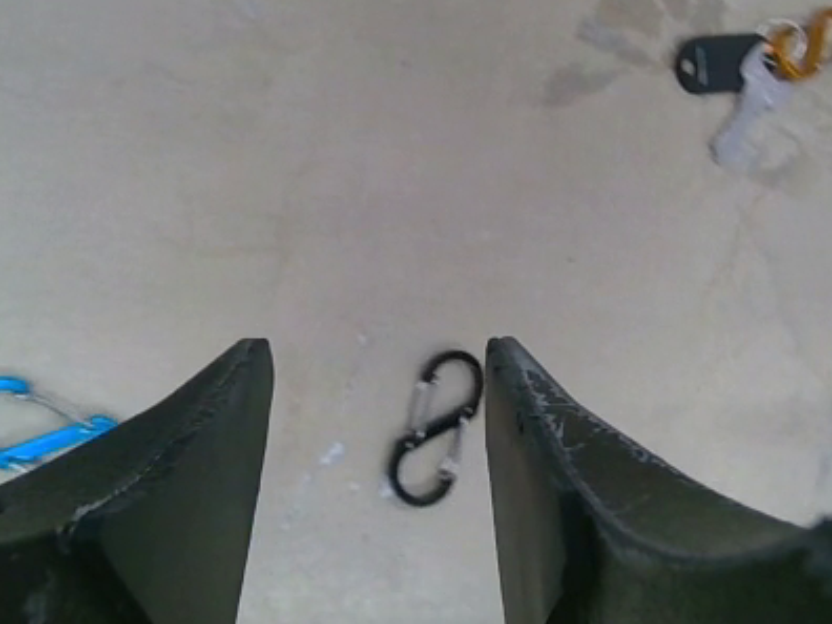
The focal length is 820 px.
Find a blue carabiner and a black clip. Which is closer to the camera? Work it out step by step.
Blue carabiner: pixel (22, 389), depth ~ 22.1 cm
Black clip: pixel (423, 431), depth ~ 26.4 cm
Comparison: 22.1 < 26.4
Closer: blue carabiner
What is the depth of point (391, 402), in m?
0.262
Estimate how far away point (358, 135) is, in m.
0.263
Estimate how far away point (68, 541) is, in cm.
6.1
